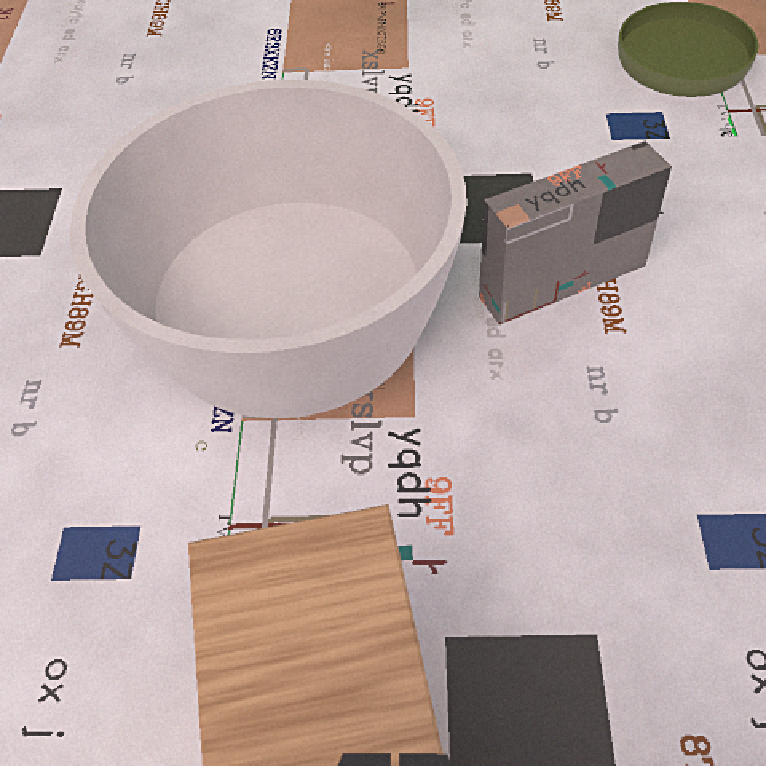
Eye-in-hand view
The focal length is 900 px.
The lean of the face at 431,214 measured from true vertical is 14°.
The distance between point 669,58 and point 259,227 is 21.3 centimeters.
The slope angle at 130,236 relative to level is 75°.
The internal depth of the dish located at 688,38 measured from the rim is 0.8 centimeters.
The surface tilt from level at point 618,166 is 0°.
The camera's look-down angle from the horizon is 53°.
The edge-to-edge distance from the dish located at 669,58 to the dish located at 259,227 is 14.0 centimeters.
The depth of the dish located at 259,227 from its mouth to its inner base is 4.6 centimeters.
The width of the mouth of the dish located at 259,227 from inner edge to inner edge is 12.1 centimeters.
